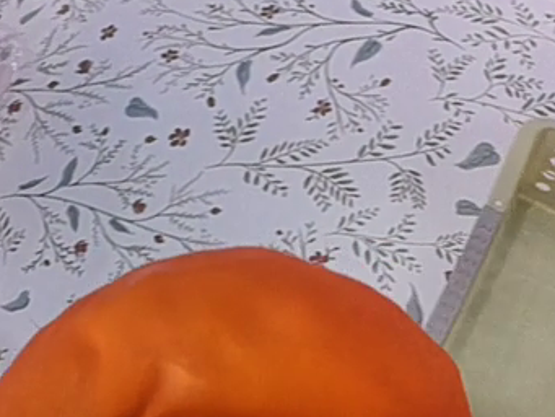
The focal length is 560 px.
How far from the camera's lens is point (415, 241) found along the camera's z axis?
0.35m

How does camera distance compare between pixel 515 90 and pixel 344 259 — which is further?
pixel 515 90

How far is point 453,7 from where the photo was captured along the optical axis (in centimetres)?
41.4

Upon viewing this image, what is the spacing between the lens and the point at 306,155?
386mm

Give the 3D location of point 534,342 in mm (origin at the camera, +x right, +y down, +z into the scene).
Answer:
(159, 79, 309)

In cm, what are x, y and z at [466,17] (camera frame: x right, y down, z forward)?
(15.2, -15.1, 40.9)

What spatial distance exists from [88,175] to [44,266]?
0.257 ft

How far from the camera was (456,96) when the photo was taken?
0.38 m

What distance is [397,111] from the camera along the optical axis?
0.39 metres

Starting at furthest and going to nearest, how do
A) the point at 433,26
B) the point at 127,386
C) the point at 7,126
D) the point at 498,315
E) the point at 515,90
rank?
the point at 7,126, the point at 433,26, the point at 515,90, the point at 498,315, the point at 127,386

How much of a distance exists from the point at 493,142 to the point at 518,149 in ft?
0.32

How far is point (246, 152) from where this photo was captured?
0.40m

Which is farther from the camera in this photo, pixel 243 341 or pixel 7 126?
pixel 7 126

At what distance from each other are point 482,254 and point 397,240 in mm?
98

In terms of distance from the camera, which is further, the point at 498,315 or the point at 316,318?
the point at 498,315

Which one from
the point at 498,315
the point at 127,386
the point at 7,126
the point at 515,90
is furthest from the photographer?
the point at 7,126

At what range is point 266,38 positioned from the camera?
1.413ft

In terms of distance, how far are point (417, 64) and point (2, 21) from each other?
0.41 m

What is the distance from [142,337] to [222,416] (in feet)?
0.04

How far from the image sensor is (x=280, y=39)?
0.43 meters

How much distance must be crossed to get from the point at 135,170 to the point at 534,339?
11.82 inches

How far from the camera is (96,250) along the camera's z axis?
1.265ft

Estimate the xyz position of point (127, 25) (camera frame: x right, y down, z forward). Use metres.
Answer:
(-0.130, -0.165, 0.465)
